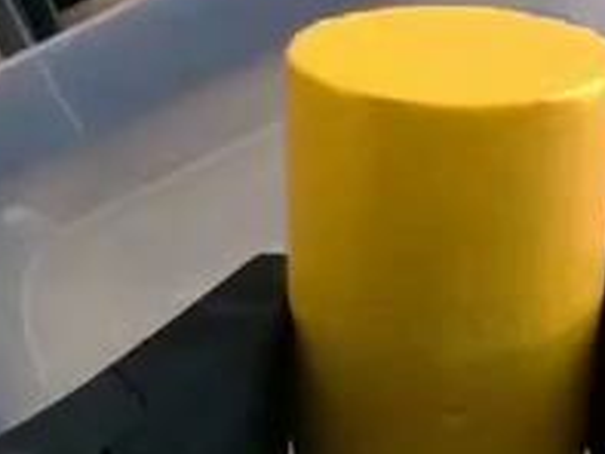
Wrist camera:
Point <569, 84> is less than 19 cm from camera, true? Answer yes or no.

Yes.

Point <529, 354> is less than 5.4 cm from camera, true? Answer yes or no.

No.

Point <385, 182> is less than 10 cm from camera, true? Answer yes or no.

Yes.

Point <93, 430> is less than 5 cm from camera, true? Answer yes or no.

No.

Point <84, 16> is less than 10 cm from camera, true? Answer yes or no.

No.

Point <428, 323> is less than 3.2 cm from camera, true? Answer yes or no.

No.

